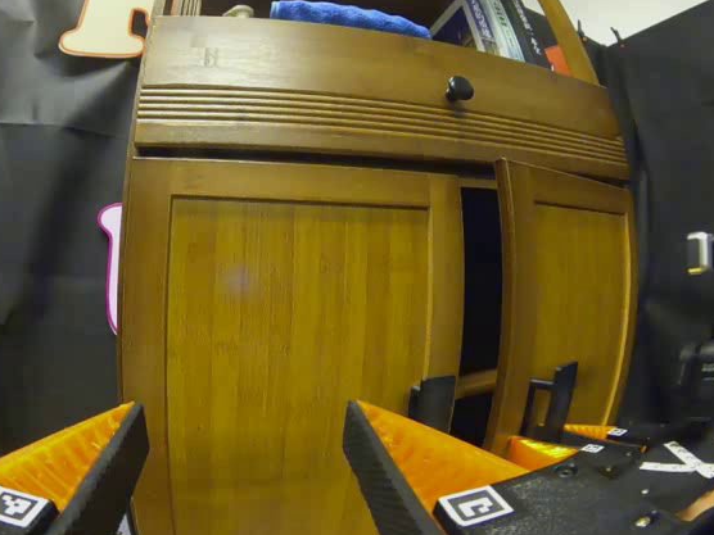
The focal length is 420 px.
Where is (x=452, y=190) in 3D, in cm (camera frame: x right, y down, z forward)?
(8.5, -7.1, 34.3)

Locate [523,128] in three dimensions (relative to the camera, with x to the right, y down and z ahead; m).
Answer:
(0.177, -0.148, 0.374)

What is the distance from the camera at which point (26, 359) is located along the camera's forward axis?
0.489m

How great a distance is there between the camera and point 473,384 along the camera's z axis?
0.347m

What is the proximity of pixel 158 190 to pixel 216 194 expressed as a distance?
0.042 meters

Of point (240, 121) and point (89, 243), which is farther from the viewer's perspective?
point (89, 243)

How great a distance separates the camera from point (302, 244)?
0.297m

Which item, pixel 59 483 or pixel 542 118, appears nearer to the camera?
pixel 59 483

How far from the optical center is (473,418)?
0.350 meters

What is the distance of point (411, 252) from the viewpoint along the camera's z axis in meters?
0.328

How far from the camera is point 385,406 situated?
0.322m

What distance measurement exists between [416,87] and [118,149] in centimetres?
50.2

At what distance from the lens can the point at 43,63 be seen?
1.548ft

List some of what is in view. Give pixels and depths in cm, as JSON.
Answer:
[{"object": "black knob", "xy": [457, 89], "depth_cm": 32.9}, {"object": "blue cloth", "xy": [346, 17], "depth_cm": 34.6}, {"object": "wooden shoe cabinet", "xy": [313, 123], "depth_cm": 30.1}]

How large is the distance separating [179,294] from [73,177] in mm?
452

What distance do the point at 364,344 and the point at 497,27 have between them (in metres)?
0.575

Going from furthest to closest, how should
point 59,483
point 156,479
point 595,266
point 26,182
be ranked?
point 26,182
point 595,266
point 156,479
point 59,483

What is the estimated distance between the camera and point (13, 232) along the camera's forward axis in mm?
461
